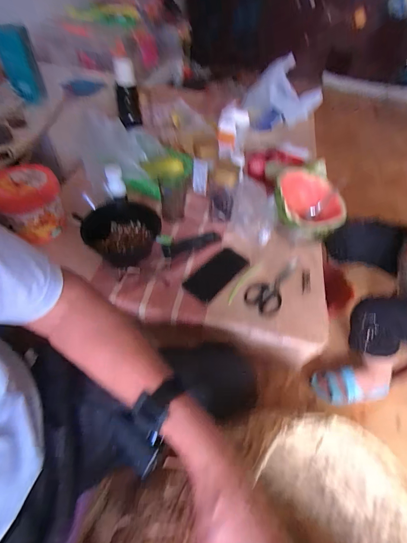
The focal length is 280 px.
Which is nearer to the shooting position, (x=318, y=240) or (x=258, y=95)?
(x=318, y=240)

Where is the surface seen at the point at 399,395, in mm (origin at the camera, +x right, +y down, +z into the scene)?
(621, 391, 902)

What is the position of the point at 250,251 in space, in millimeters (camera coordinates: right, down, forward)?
(119, -51, 716)

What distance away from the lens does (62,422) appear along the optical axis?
0.41 meters

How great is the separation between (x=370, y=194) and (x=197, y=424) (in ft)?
6.75

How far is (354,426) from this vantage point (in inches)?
19.19

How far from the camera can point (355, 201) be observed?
6.315 feet

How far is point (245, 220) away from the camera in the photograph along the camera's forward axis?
0.69m

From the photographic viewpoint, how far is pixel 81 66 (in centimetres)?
112.4

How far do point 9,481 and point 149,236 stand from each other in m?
0.48

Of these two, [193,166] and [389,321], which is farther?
[193,166]

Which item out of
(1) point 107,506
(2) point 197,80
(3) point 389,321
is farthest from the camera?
(2) point 197,80

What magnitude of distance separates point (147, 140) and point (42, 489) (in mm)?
794

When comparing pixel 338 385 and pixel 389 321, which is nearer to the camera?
pixel 389 321

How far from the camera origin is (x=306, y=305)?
0.61 metres

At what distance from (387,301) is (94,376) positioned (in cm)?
65.5

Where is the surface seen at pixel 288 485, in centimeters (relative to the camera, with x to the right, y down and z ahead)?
(19.4, 48.6, 65.5)

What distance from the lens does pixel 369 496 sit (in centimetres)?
54.7

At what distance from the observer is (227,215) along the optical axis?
0.72 meters

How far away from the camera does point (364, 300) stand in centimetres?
70.2

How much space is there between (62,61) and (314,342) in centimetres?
137.8

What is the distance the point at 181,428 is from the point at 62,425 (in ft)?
0.73

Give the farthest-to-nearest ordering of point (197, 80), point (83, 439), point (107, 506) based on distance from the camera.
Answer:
point (197, 80) → point (107, 506) → point (83, 439)
